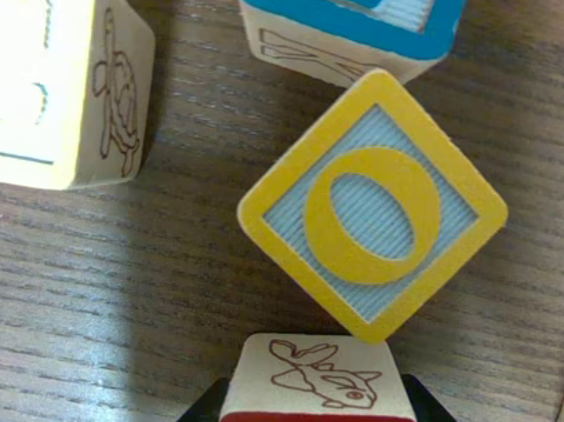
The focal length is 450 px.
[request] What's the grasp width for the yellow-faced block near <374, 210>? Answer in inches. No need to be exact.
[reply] around 1 in
